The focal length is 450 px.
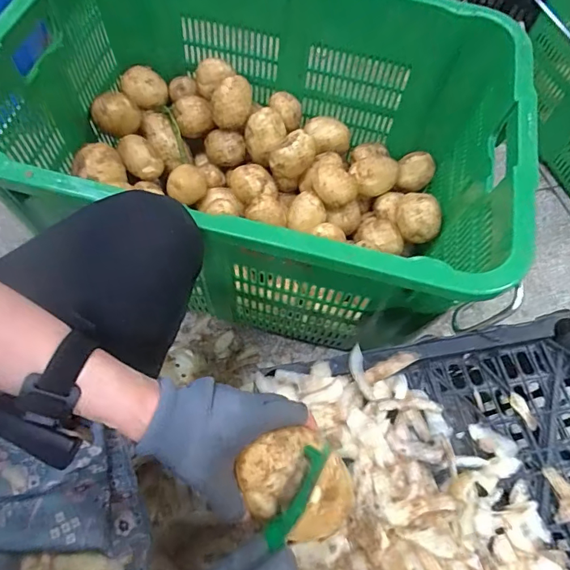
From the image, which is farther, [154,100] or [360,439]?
[154,100]

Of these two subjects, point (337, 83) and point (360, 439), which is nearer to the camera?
point (360, 439)

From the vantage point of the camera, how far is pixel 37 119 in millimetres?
669

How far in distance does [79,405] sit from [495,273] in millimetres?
390

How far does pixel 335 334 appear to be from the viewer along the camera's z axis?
2.219 ft

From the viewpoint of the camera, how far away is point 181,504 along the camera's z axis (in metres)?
0.649

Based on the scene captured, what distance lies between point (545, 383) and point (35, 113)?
2.488ft

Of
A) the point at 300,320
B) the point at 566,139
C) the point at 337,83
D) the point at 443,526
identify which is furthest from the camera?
the point at 566,139

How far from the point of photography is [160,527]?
2.090ft

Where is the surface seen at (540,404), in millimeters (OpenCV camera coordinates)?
(269, 126, 477)

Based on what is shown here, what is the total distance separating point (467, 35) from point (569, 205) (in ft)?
1.643

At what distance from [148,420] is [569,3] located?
1.058 m

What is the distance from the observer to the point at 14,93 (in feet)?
1.999

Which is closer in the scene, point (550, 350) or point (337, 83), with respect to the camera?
point (550, 350)

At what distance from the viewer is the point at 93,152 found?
74.9cm

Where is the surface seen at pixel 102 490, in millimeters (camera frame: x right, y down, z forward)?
(-178, 201, 440)

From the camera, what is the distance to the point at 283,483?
1.123ft

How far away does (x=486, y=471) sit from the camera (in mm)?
441

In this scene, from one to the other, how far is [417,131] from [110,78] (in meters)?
0.576

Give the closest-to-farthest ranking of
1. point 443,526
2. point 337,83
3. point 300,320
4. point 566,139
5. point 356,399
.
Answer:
point 443,526 → point 356,399 → point 300,320 → point 337,83 → point 566,139

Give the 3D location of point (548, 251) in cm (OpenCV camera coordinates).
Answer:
(53.2, -6.7, 91.1)

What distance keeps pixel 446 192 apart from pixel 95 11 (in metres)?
0.655

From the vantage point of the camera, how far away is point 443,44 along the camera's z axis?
0.698 meters
